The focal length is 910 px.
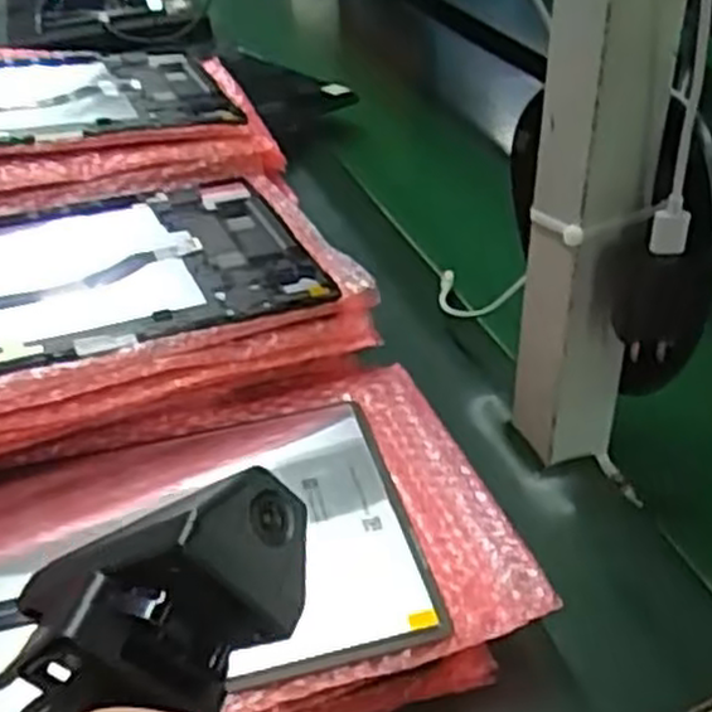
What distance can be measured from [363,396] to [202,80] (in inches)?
12.74

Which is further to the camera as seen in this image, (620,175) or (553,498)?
(553,498)

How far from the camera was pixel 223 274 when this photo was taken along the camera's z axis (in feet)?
1.736

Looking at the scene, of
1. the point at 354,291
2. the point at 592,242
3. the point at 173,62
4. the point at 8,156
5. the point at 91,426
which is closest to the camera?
the point at 592,242

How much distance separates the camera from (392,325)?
0.619m

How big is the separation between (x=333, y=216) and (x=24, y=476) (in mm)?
396

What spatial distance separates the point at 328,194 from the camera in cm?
81.1

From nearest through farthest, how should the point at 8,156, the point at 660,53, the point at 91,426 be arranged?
the point at 660,53, the point at 91,426, the point at 8,156

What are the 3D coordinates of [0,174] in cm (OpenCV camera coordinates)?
(-22.5, -11.5, 57.3)

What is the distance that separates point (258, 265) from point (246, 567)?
36.3 centimetres

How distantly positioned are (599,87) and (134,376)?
262mm

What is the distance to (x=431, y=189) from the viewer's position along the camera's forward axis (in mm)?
863

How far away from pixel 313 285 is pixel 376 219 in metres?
0.253

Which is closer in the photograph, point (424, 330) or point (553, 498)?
point (553, 498)

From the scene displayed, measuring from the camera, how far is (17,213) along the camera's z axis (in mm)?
571

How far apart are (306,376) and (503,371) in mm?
128

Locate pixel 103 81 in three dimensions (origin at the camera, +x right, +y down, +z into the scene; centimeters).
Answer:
(-18.7, -20.4, 66.8)

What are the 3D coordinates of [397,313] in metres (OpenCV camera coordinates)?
(0.028, -0.030, 0.622)

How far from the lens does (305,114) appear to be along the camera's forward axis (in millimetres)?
882

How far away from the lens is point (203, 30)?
1126 mm

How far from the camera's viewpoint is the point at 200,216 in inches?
22.66

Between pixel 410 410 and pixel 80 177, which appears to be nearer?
pixel 410 410

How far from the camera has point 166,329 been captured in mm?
478
